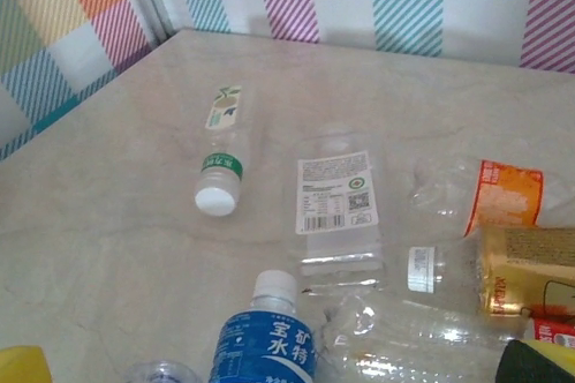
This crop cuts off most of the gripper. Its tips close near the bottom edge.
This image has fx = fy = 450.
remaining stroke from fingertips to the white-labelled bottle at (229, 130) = 36 centimetres
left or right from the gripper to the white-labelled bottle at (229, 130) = left
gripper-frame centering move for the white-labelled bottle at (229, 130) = 4 centimetres left, then 7 centimetres down
